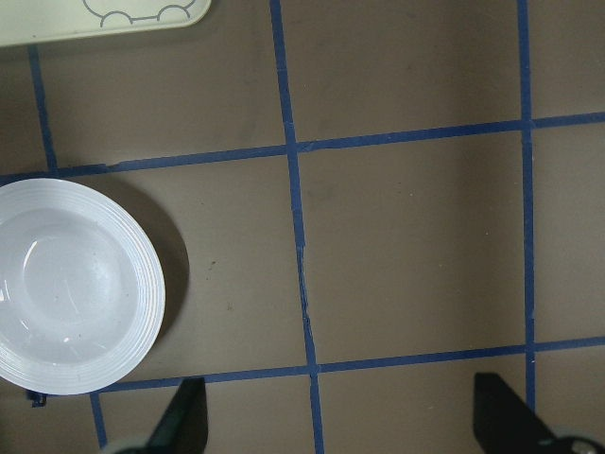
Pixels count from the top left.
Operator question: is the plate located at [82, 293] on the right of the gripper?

No.

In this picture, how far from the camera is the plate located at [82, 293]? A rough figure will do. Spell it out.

Forty-six centimetres.

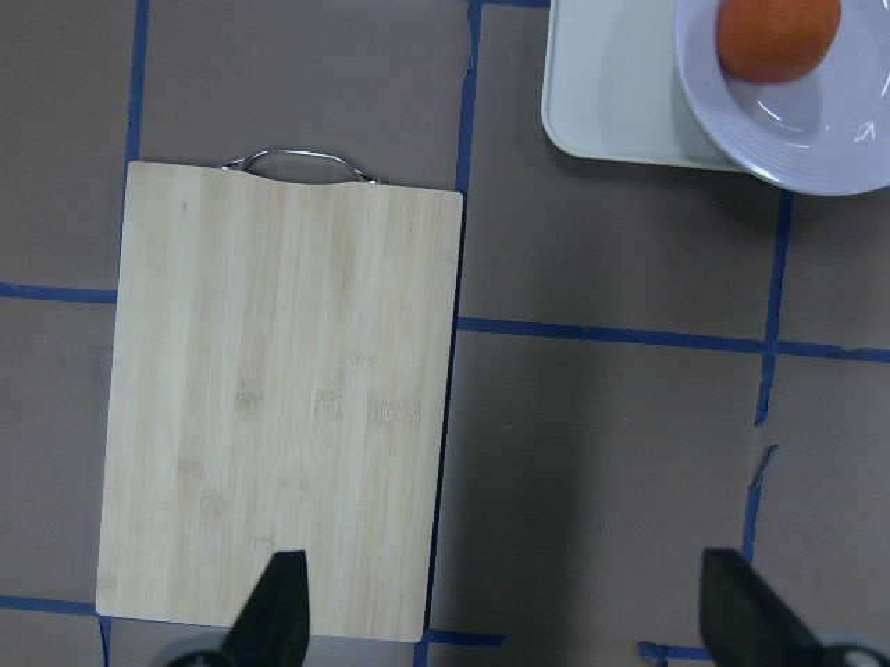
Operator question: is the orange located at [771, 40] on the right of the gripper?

Yes.

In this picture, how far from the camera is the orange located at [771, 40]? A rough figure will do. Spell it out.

Forty-one centimetres.

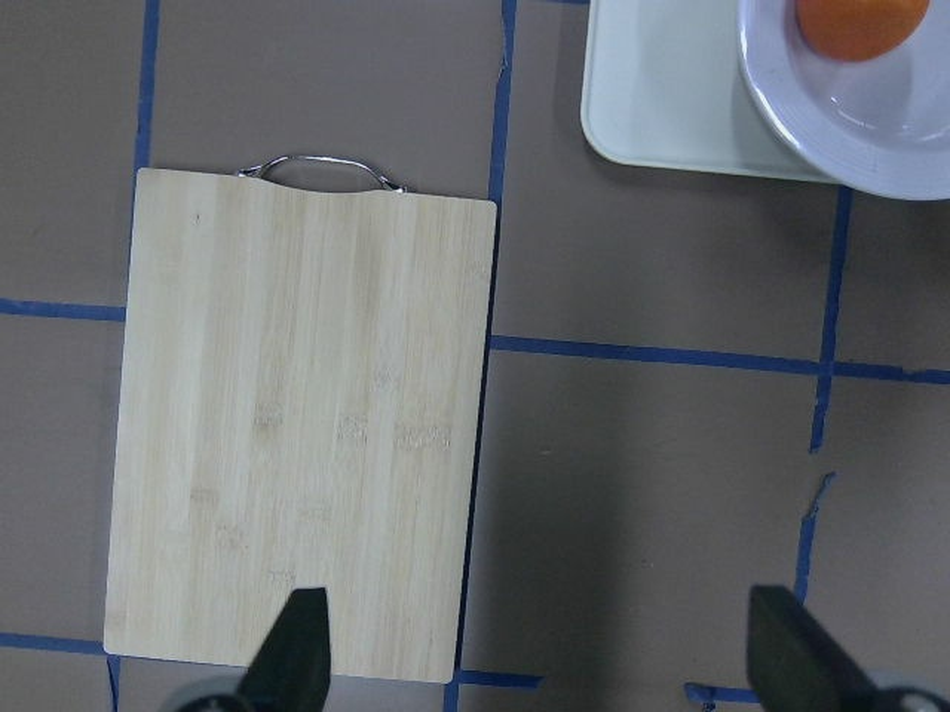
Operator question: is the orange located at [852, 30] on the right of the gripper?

Yes.

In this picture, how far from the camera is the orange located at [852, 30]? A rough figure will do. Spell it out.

Forty centimetres.

